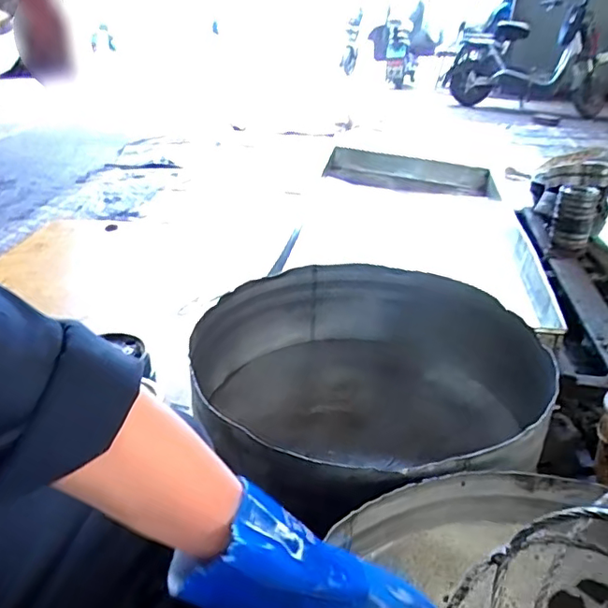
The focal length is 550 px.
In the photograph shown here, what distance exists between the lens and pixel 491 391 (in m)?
0.991

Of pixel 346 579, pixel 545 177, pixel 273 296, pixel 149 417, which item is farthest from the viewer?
pixel 545 177

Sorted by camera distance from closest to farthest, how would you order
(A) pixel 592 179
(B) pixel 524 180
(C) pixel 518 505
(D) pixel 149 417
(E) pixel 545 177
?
(D) pixel 149 417 < (C) pixel 518 505 < (A) pixel 592 179 < (E) pixel 545 177 < (B) pixel 524 180

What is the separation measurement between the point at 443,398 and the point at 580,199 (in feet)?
3.062

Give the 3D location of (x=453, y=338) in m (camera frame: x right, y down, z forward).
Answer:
(0.293, 0.067, 1.077)

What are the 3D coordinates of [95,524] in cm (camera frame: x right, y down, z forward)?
(-16.3, 17.2, 43.0)

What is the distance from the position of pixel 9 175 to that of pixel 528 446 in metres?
2.531

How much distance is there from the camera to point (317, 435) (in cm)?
102.6

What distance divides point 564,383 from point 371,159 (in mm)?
1261

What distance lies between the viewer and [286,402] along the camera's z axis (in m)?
1.079

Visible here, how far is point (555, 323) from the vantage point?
3.954 ft

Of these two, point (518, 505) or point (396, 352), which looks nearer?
point (518, 505)

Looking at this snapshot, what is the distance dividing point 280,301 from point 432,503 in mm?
563

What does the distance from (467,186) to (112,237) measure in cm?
139.4

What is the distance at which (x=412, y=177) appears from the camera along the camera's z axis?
216.7 cm

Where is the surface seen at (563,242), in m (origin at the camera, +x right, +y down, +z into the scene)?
(0.804, -0.190, 1.701)

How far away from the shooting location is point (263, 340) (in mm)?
1113

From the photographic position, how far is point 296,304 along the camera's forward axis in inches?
44.01

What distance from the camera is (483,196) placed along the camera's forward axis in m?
2.108

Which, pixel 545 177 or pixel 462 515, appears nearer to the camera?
pixel 462 515

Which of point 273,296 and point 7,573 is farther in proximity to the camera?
point 273,296

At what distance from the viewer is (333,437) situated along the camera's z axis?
102.8 centimetres

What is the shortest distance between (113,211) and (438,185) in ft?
4.297
